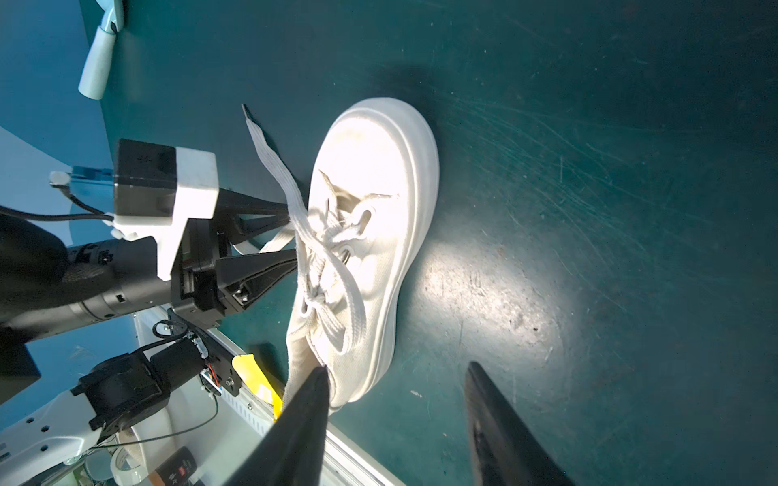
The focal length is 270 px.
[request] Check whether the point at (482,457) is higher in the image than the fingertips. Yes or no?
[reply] no
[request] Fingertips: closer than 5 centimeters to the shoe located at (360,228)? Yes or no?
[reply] no
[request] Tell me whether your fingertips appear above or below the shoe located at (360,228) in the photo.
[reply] below
